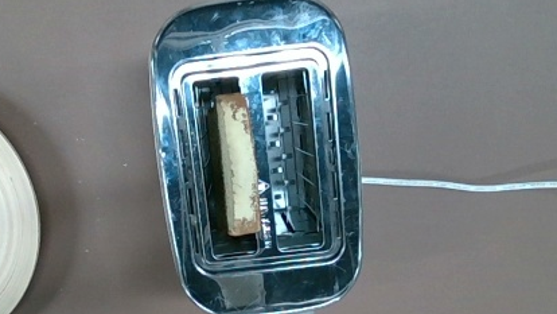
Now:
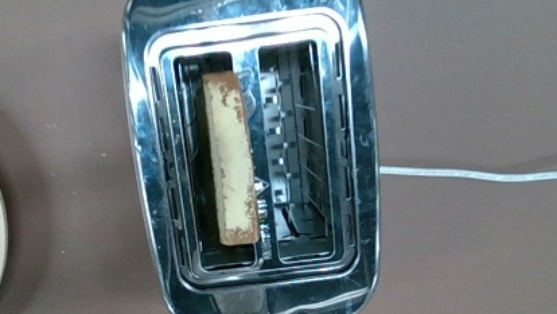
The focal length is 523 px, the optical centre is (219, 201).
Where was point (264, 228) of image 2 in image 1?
[265, 222]
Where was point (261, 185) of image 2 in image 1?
[263, 186]
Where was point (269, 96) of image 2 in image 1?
[270, 114]
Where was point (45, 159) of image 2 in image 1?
[73, 168]
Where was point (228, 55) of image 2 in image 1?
[236, 80]
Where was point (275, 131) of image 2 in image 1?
[275, 144]
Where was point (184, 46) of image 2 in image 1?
[201, 72]
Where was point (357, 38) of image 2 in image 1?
[341, 66]
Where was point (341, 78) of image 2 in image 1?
[328, 99]
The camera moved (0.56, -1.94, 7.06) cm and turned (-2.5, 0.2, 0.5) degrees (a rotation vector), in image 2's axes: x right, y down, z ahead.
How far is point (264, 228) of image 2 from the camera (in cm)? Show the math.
Same point in image 1: (265, 222)
Lens distortion: small
With the camera's turn undone = (265, 222) rotated by (2.5, -0.2, -0.5) degrees = (263, 199)
Parallax in y = 199 - 228 = -29 px
Pixels from centre = 199 - 201 = -2 px
Depth = (focal length * move down - pixels from centre * move ahead) / parallax = (523 * (-1.94) - (-2) * 7.06) / (-29) = (-1014.62 - (-14.12)) / (-29) = -1000.5 / (-29) = 34.5 cm
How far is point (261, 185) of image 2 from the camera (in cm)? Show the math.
Same point in image 1: (263, 186)
Lens distortion: small
With the camera's turn undone = (263, 186) rotated by (2.5, -0.2, -0.5) degrees = (261, 163)
Parallax in y = 163 - 185 = -22 px
Pixels from centre = 163 - 201 = -38 px
Depth = (focal length * move down - pixels from centre * move ahead) / parallax = (523 * (-1.94) - (-38) * 7.06) / (-22) = (-1014.62 - (-268.28)) / (-22) = -746.34 / (-22) = 33.9 cm
